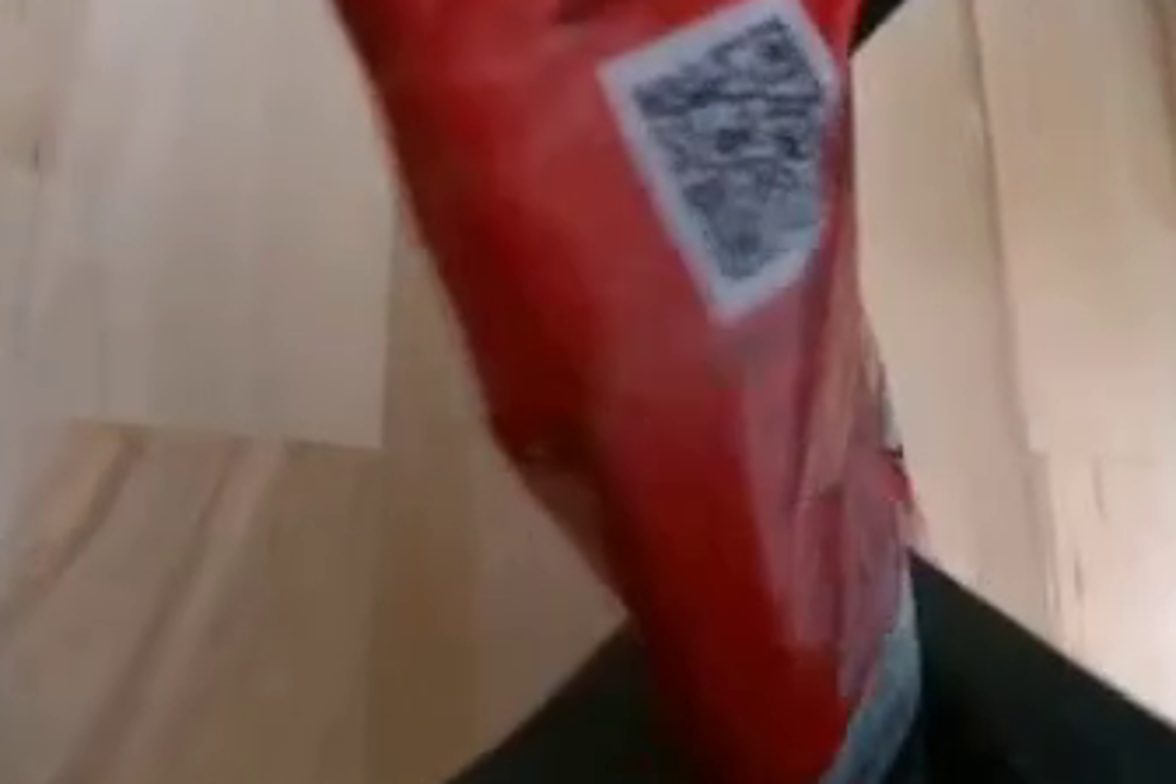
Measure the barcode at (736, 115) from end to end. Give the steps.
Actual size ≈ 1.4 cm
Edge pixels: (691, 24), (807, 256)
Size in pixels = √((807 − 691)² + (256 − 24)²) = 259 px
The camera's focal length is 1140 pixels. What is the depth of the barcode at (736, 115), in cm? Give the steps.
Distance from the camera = focal length × actual size / size in pixels = 1140 × 1.4 / 259 = 6.2 cm
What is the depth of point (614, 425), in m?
0.062
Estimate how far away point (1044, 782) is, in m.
0.062
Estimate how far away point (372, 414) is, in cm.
16.7
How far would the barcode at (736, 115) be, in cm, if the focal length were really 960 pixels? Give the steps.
Distance from the camera = focal length × actual size / size in pixels = 960 × 1.4 / 259 = 5.2 cm
